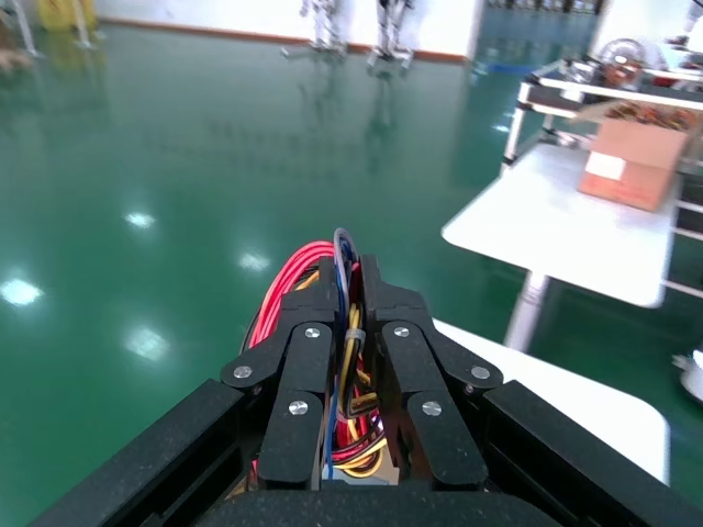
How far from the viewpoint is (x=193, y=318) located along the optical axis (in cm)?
201.0

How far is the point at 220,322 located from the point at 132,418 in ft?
1.841

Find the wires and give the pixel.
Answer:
(290, 275)

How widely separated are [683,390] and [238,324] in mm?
1752

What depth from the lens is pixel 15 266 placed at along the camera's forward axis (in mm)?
2154

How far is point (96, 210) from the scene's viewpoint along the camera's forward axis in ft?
8.643

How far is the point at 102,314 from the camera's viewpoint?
194.9cm

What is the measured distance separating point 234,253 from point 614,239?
1.689m

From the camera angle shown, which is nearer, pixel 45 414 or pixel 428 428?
pixel 428 428

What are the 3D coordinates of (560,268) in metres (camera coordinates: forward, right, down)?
(1.376, 0.585, 0.014)

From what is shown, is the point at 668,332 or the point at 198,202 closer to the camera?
the point at 668,332

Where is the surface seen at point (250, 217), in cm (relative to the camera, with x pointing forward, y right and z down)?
(272.8, -58.2, -26.2)

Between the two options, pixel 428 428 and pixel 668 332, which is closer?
pixel 428 428

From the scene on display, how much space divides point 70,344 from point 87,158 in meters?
1.855

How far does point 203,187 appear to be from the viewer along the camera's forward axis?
297.6 cm

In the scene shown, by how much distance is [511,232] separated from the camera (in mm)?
1567

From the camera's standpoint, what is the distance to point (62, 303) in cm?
197.0

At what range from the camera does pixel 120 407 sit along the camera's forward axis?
159.3cm
